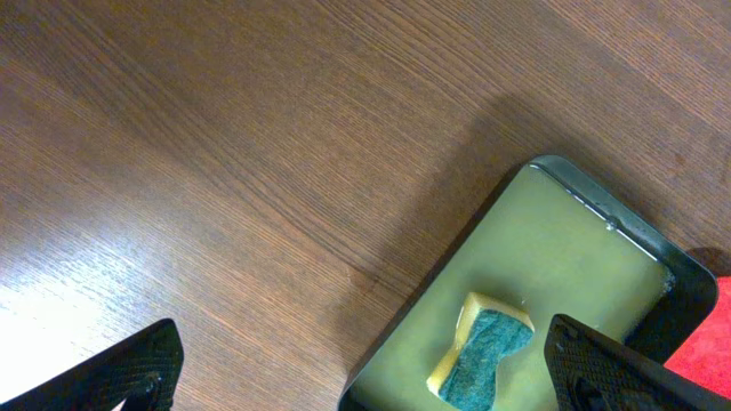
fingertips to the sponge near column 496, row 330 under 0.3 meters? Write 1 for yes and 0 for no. 1
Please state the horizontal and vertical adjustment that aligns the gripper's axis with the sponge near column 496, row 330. right by 0.103 meters, down by 0.146 meters
